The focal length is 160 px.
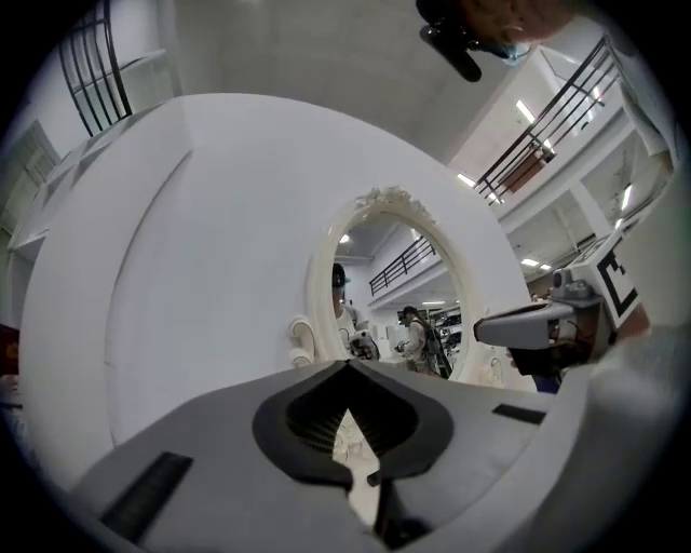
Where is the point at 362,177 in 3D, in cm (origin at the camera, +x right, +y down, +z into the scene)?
(6.3, -40.7, 60.7)

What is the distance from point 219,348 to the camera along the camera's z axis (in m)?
0.27

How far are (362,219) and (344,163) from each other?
353mm

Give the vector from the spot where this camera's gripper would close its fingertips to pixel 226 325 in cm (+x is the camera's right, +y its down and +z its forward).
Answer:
(-26.7, 5.2, 18.5)

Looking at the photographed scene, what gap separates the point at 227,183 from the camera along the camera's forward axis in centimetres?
43.4

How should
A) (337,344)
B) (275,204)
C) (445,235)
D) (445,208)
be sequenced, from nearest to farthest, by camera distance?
(337,344) → (275,204) → (445,235) → (445,208)

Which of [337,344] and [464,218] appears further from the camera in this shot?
[464,218]

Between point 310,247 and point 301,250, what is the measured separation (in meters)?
0.02

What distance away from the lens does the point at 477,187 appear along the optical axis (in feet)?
8.06

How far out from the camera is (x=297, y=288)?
36.7cm

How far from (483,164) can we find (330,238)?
5.31 m

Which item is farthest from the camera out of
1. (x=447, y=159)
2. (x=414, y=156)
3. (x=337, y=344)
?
(x=447, y=159)

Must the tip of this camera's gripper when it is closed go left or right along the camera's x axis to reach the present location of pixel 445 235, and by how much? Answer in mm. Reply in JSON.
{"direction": "right", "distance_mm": 355}

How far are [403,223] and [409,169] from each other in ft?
1.57

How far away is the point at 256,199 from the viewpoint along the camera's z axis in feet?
1.43

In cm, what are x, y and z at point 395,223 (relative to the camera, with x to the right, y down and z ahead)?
(17.7, -19.5, 56.3)

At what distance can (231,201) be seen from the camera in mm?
411

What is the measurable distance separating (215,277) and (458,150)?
16.210 ft

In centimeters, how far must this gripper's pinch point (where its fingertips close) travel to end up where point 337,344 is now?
21.2

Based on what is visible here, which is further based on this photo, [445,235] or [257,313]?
[445,235]

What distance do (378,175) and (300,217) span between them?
437 millimetres

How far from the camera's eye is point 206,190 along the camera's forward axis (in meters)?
0.40

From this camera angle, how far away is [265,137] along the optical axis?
587 millimetres

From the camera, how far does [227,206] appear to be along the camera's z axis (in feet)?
1.31

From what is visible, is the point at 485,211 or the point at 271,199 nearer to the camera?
the point at 271,199

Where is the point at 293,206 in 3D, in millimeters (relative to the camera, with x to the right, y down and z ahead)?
(-163, -212, 458)

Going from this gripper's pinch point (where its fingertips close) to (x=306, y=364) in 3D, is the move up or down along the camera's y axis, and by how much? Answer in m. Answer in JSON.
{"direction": "down", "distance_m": 0.110}
